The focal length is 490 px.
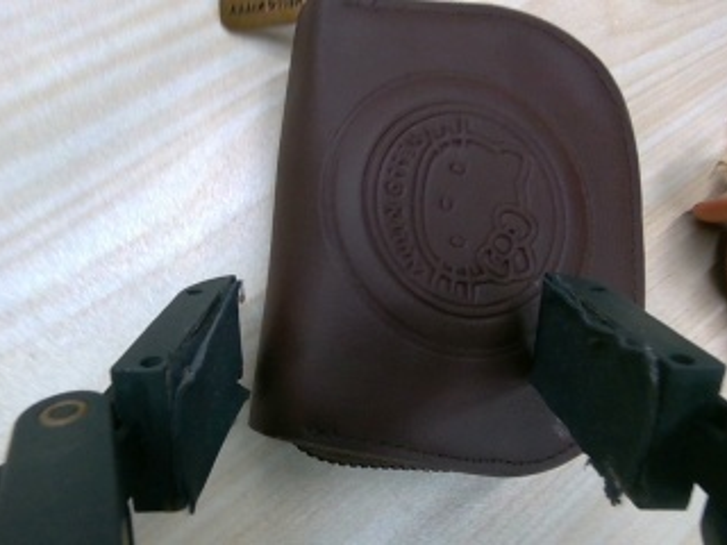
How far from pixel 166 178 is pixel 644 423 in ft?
0.36

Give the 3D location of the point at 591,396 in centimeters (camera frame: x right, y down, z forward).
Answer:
(3.6, 1.9, 7.8)

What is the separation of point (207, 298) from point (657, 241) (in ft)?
0.43

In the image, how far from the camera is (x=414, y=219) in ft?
0.34

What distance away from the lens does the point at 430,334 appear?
0.339ft

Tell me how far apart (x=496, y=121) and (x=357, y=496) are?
0.10 meters

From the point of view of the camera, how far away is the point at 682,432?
67 millimetres

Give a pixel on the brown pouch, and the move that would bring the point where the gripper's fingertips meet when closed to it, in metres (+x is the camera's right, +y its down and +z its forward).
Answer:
[448,250], offset (0.012, -0.012, -0.008)

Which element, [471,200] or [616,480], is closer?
[616,480]

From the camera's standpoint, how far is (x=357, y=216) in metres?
0.10

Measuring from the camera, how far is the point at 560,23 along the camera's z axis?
15.0 cm

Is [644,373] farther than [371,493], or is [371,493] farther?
[371,493]

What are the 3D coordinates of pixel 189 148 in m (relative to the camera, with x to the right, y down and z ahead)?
(-0.044, -0.031, 0.122)

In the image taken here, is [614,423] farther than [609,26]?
No

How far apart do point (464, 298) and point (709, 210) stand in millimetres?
93

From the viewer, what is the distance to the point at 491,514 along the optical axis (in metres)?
0.13

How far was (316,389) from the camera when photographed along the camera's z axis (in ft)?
0.32

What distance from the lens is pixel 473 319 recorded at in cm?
10.5
